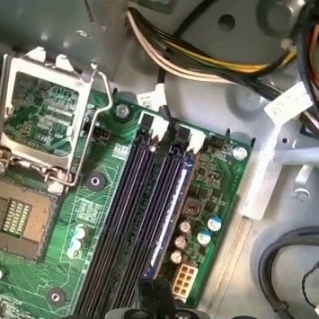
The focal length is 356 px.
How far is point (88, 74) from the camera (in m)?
0.180
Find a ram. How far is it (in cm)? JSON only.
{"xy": [171, 209], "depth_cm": 19.8}
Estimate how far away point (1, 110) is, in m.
0.193
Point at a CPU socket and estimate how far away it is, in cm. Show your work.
Pixel: (15, 217)
Edge pixels: (5, 250), (28, 188)
Apparent size = sqrt((28 - 5)^2 + (250 - 188)^2) = 66 px
Physical size: about 4.0 cm
Depth = focal length * physical size / apparent size = 356 * 4.0 / 66 = 21.6 cm
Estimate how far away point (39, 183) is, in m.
0.210
